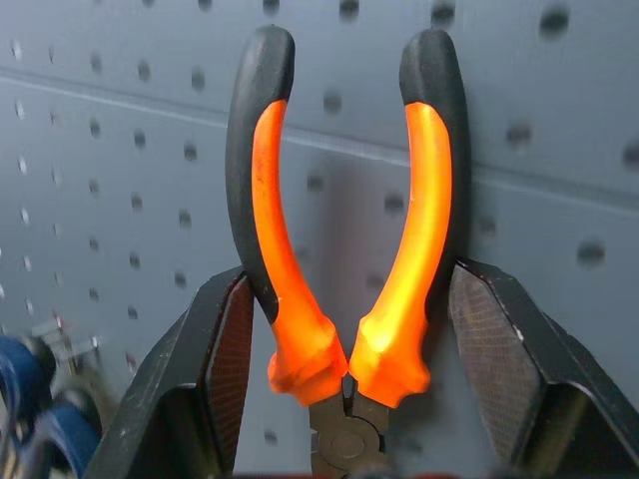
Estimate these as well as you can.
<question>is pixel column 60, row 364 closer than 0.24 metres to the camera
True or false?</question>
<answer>True.</answer>
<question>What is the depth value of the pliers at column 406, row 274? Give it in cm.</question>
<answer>8.8 centimetres.</answer>
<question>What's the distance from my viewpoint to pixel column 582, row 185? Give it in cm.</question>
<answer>8.8 centimetres.</answer>
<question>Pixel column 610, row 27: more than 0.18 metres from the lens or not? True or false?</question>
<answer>False.</answer>
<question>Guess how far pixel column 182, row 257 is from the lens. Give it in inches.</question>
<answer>5.5 inches.</answer>
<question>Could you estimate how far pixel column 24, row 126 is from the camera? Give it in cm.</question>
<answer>16.8 centimetres.</answer>
